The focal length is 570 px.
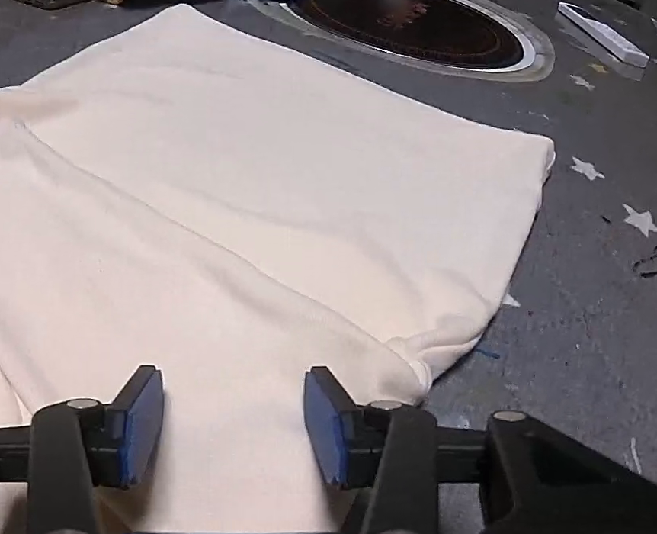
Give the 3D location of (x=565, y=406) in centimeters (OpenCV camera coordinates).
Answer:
(9.4, 5.4, 20.4)

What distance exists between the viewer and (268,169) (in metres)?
0.266

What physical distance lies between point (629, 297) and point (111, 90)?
0.301m

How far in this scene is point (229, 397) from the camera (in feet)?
0.547

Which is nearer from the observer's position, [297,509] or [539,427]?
[539,427]

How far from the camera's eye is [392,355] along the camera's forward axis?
18.3cm

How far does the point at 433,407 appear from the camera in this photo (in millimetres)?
193

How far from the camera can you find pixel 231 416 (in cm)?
16.2

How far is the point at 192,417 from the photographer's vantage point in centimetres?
16.0

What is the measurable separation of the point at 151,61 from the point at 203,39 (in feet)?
0.158

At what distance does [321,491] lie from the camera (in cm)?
15.2

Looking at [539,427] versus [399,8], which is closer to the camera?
[539,427]

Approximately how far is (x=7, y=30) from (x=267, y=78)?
0.724ft

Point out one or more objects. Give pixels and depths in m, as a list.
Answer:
- cream sweatshirt (217,188): 0.249 m
- round black cooktop (408,24): 0.499 m
- grey star-patterned table (636,249): 0.292 m

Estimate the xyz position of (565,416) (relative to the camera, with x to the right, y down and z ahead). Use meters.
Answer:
(0.093, 0.057, 0.201)

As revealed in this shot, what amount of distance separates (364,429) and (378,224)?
0.155m

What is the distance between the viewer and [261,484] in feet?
0.497

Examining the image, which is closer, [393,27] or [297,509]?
[297,509]
